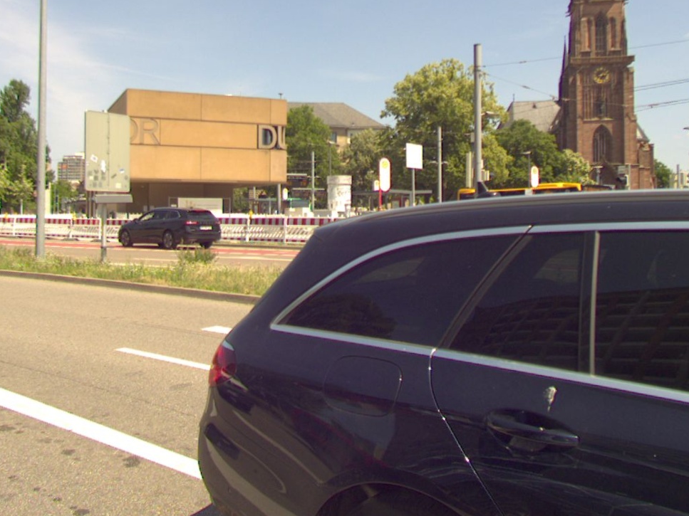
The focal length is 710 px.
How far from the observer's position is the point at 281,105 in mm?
39989

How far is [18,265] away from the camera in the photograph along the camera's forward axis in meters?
15.3

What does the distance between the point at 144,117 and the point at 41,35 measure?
71.2 ft

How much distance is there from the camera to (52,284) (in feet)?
42.2

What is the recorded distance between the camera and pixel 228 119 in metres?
38.6

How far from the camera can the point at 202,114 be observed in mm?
38012

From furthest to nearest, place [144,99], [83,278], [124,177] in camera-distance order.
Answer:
[144,99], [124,177], [83,278]

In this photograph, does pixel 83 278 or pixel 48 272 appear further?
pixel 48 272

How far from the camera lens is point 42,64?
1545 cm

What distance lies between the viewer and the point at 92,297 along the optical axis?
11.1 m

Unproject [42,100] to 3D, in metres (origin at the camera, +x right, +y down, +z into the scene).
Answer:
(-6.93, -3.47, 15.47)

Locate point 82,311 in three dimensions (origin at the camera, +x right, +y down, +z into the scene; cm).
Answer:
(-365, 71, 965)

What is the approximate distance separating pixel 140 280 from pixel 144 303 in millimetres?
2369

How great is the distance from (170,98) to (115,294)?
1097 inches

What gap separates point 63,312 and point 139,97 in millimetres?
29210

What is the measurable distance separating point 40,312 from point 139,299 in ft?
5.78

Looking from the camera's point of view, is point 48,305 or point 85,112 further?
point 85,112

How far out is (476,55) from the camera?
25.1 meters

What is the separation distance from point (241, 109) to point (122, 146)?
24.9 meters

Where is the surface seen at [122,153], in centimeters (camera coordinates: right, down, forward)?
(-481, -218, 1479)

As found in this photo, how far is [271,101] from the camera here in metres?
39.7

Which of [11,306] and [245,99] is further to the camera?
[245,99]

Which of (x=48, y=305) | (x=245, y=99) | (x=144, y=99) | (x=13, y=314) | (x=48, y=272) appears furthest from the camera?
(x=245, y=99)
